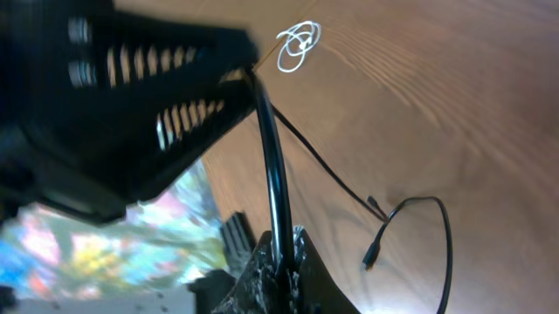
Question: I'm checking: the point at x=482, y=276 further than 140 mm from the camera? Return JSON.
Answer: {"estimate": true}

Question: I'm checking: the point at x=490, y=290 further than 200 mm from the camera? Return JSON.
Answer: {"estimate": true}

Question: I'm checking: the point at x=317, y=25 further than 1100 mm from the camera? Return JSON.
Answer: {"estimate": false}

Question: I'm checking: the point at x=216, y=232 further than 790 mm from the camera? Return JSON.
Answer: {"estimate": true}

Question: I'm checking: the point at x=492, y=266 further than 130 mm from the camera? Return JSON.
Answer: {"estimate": true}

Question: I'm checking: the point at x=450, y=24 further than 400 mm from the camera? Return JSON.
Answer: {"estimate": true}

